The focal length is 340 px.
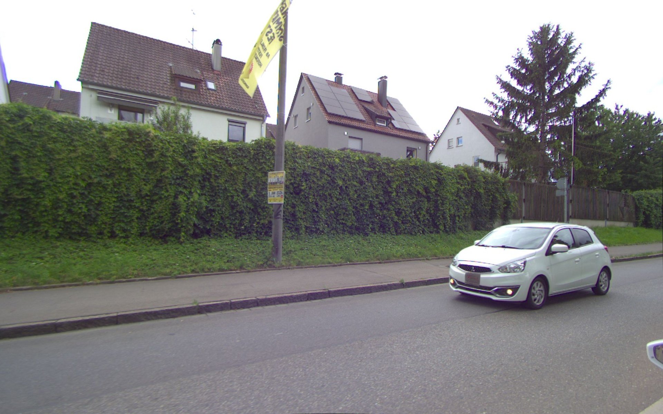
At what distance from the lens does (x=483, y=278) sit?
6.58 metres

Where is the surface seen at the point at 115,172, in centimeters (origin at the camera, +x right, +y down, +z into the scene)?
(-582, -95, 905)

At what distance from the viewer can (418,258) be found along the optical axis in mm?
11184

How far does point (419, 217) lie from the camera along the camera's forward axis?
46.9 feet

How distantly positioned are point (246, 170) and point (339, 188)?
3.40m

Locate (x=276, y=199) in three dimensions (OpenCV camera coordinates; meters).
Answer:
(-1.56, -0.25, 9.16)

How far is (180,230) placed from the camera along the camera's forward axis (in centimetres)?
948

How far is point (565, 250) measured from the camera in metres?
6.51

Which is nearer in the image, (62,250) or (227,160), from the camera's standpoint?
(62,250)

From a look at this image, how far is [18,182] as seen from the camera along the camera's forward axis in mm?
8028

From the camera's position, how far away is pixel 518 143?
2742cm

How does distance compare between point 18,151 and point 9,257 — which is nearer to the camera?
point 9,257

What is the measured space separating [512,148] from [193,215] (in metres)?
26.7

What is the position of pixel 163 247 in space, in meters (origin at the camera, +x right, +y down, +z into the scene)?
(-4.46, 0.95, 8.88)

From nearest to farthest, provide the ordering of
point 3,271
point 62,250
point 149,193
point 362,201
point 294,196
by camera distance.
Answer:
1. point 3,271
2. point 62,250
3. point 149,193
4. point 294,196
5. point 362,201

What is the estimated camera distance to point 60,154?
8388 mm

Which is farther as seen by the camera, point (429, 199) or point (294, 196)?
point (429, 199)

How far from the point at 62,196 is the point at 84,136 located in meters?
1.57

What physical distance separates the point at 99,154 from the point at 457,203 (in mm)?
13490

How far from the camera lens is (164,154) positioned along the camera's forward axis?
31.2 feet

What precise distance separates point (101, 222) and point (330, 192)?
6.82m

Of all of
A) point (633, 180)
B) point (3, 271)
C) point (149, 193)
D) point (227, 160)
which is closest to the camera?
point (3, 271)

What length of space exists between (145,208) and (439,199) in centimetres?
1110
